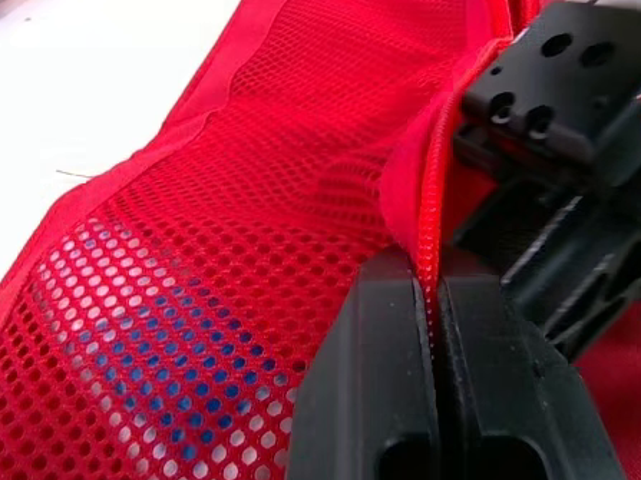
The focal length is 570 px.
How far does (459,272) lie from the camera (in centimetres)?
8.2

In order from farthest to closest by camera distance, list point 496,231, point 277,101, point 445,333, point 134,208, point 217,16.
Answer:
point 217,16
point 277,101
point 134,208
point 496,231
point 445,333

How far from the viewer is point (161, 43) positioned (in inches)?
10.98

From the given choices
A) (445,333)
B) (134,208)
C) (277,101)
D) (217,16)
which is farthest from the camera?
(217,16)

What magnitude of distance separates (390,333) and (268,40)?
0.207 metres

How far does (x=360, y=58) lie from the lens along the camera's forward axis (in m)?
0.220

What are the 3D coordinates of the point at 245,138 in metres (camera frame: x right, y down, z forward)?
(-0.024, -0.034, 0.188)

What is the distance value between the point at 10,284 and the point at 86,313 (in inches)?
1.60

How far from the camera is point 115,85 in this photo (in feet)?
0.835

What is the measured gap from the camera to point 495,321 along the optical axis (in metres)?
0.068

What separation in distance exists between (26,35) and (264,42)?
0.150 m

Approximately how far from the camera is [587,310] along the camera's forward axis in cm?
9.5

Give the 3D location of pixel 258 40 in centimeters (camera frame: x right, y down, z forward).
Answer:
(-2.7, -8.9, 24.9)

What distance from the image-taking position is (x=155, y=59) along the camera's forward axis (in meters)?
0.266

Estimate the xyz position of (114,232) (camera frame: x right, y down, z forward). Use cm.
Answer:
(-5.3, -0.2, 15.0)

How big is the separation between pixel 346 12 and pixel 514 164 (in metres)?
0.170

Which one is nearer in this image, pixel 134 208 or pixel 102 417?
pixel 102 417

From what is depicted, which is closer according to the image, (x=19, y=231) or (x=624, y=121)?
(x=624, y=121)

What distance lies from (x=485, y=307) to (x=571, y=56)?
52 mm

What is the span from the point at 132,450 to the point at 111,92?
0.609 feet

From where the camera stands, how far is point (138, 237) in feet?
0.483

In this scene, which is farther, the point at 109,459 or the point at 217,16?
the point at 217,16

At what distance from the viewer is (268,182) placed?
161 millimetres
